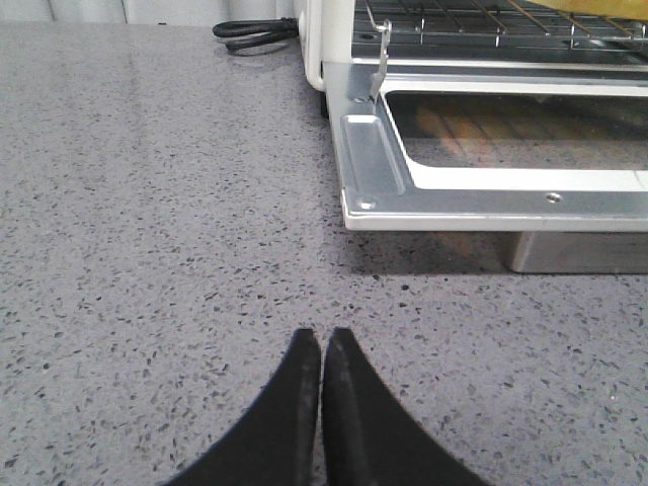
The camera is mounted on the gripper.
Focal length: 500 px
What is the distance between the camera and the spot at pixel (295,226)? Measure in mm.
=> 241
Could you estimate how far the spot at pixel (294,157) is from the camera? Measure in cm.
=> 30.1
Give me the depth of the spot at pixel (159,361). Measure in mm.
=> 172
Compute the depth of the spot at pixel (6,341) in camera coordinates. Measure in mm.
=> 178
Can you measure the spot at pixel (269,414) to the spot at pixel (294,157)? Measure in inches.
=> 9.3
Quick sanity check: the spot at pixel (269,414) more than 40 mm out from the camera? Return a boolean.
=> true
